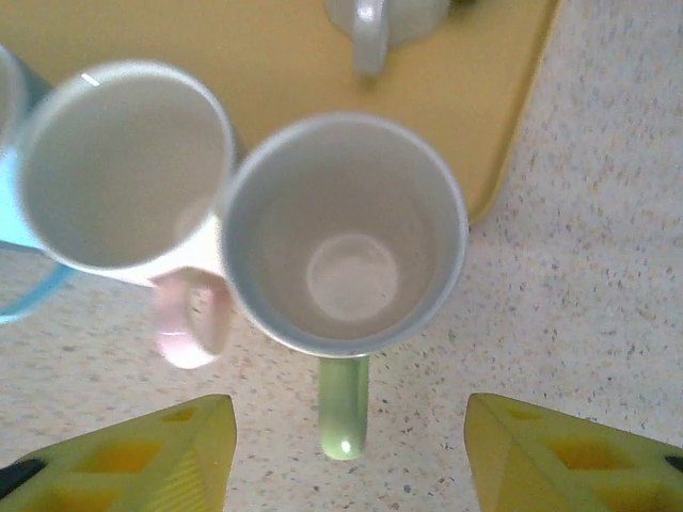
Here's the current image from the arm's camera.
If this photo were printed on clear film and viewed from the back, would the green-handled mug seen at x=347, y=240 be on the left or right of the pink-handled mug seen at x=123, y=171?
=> left
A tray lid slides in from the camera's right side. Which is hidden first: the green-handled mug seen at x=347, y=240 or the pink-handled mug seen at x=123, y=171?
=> the green-handled mug
